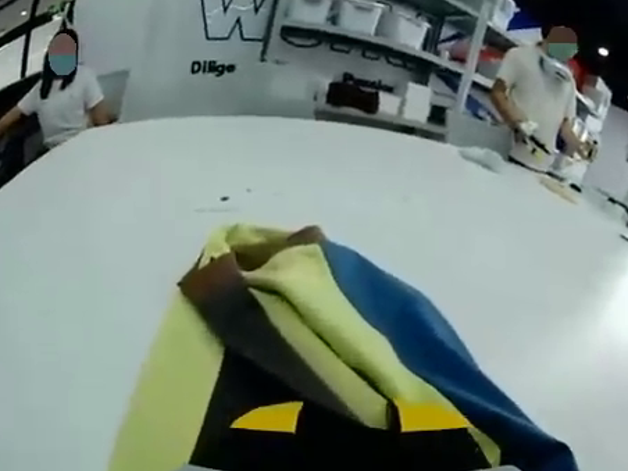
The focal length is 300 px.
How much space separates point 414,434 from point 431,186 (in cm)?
44.1

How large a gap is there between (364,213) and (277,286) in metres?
0.18

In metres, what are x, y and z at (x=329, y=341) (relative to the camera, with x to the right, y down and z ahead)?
(0.007, 0.053, 0.141)

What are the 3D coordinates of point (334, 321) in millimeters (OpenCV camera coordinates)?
(10, 45, 149)

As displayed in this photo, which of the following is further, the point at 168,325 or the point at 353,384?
the point at 168,325

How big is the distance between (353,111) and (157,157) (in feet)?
5.61

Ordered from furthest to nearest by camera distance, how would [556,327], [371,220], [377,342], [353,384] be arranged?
1. [371,220]
2. [556,327]
3. [377,342]
4. [353,384]

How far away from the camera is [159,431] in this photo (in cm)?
9.3

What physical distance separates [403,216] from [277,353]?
242mm

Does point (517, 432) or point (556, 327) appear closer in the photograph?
point (517, 432)

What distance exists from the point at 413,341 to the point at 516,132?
4.392 feet

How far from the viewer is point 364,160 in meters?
0.52

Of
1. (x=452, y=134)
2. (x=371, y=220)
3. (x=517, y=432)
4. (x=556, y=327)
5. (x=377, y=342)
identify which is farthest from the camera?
(x=452, y=134)

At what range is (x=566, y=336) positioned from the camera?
6.98 inches

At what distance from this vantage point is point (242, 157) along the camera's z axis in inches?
17.24

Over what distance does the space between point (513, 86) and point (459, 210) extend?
1263 mm

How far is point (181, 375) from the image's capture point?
0.12m

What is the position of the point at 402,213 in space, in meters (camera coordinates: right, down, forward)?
(0.102, -0.027, 0.334)

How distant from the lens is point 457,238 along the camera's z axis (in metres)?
0.30

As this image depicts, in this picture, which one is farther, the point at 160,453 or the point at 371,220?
the point at 371,220

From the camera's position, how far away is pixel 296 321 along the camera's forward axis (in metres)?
0.15

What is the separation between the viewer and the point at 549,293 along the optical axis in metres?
0.23

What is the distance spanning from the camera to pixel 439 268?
0.798ft
